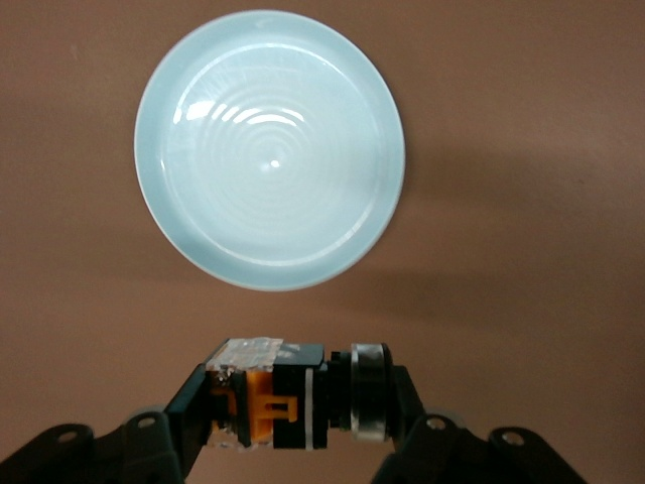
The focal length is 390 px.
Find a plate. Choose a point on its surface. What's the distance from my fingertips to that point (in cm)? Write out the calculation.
Where the fingertips would meet: at (301, 394), depth ≈ 16.4 cm
Plate: at (269, 155), depth ≈ 27.5 cm
Forward = object depth - fingertip depth = 27.5 - 16.4 = 11.1 cm
Right of the fingertips ≈ -2.9 cm
Down from the fingertips ≈ -12.6 cm
Total distance = sqrt(forward^2 + right^2 + down^2) = sqrt(11.1^2 + (-2.9)^2 + (-12.6)^2) = 17.0 cm
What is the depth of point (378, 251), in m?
0.295
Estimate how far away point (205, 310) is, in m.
0.315
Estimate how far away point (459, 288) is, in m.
0.299
